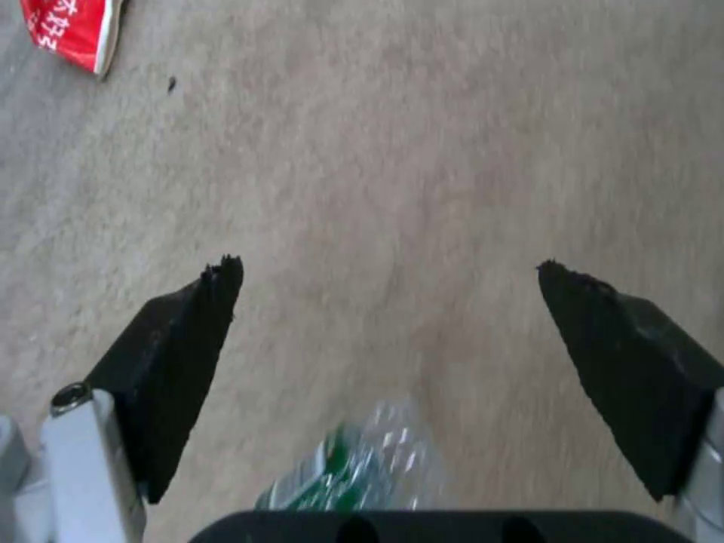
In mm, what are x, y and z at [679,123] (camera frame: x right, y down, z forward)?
(202, -71, 233)

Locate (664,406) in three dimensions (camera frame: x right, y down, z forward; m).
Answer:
(0.063, 0.021, 0.076)

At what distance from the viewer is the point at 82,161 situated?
33.3cm

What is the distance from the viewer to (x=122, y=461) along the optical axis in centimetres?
6.9

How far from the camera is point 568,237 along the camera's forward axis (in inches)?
9.04

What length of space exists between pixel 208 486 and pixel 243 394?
4.8 cm

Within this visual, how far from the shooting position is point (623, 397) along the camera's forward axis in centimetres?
8.7

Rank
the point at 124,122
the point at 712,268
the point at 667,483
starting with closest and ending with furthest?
the point at 667,483 < the point at 712,268 < the point at 124,122

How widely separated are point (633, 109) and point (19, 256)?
0.49m

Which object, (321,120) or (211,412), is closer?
(211,412)

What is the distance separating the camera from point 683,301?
0.683 feet

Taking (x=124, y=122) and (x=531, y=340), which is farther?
(x=124, y=122)

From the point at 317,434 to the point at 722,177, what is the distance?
0.896 ft

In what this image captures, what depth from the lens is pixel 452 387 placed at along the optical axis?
22.2 centimetres

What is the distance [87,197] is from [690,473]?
1.322ft

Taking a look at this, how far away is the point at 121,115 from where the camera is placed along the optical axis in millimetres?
337

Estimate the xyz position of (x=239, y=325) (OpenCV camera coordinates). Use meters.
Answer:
(-0.087, 0.028, 0.261)

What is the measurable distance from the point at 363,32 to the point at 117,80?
0.24m

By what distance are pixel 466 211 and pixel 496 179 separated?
0.03 m

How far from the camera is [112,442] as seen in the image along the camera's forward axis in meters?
0.07

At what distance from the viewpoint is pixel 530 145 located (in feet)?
0.82

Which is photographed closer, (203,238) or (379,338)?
(379,338)

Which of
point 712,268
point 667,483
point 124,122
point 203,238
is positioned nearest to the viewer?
point 667,483
